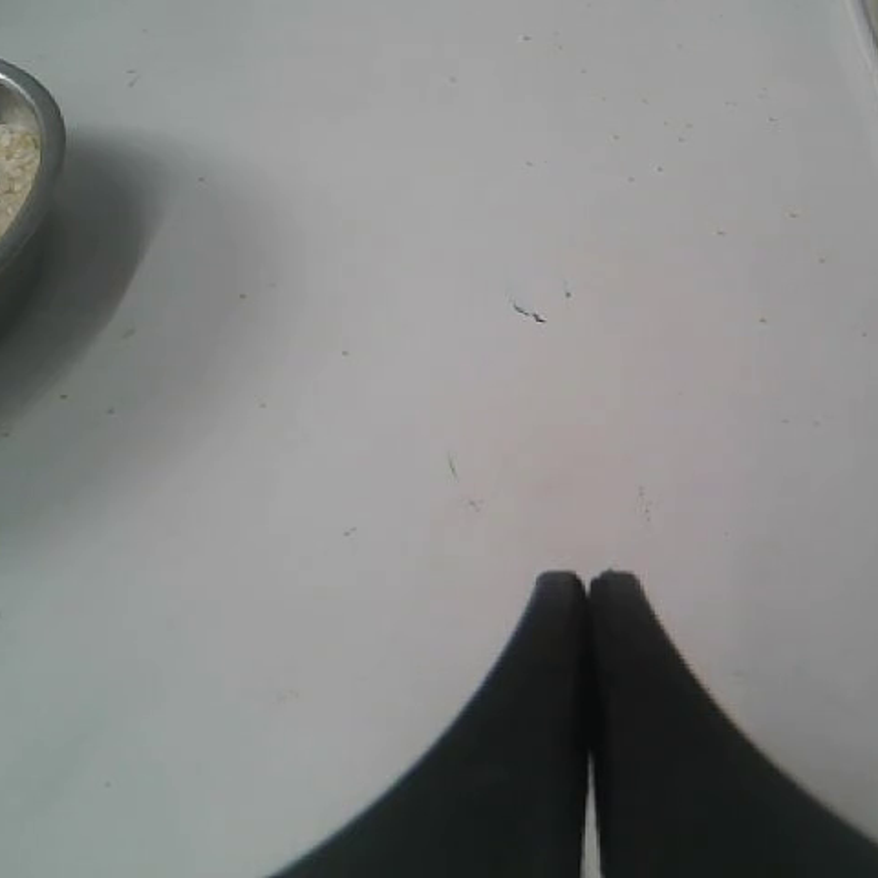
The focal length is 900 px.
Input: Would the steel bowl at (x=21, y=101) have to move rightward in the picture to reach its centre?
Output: Yes
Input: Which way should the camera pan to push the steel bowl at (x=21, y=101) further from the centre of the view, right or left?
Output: Right
